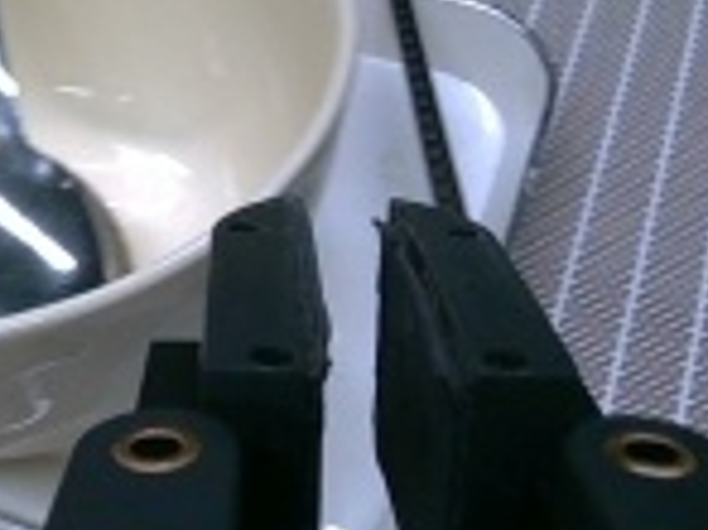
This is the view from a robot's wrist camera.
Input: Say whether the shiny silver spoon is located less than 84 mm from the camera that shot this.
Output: No
